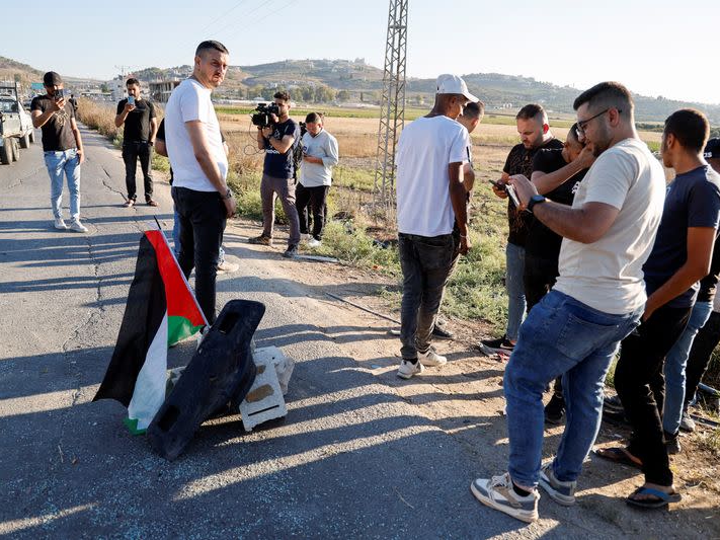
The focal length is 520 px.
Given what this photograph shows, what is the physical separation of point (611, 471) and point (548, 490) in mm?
638

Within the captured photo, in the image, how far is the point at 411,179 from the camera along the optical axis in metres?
3.95

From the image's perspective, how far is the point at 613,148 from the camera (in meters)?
2.31

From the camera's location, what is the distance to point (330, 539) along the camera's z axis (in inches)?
96.0

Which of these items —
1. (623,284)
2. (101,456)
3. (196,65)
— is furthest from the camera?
(196,65)

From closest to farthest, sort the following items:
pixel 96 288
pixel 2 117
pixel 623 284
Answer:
pixel 623 284
pixel 96 288
pixel 2 117

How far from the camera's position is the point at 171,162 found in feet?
13.8

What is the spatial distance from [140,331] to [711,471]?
3.74 metres

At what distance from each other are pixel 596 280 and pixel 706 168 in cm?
106

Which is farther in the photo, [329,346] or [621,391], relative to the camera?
[329,346]

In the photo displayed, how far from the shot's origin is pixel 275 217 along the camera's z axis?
9882 mm

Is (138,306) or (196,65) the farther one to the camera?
(196,65)

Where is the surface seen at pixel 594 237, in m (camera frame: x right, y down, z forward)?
(1.03, -0.14, 2.28)

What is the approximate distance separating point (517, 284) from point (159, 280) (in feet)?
9.83

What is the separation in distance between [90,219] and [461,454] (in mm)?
7475

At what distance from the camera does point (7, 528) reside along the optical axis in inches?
93.9

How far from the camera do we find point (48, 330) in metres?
4.54

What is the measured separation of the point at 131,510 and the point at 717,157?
3919 mm

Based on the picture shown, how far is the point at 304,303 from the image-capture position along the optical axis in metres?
5.63

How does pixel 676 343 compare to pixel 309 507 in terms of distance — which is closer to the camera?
pixel 309 507

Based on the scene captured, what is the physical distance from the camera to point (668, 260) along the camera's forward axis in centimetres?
291

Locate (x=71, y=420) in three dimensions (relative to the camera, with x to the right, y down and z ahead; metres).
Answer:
(-1.76, 0.92, 3.24)

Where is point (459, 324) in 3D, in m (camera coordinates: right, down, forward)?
(1.10, 0.60, 5.74)
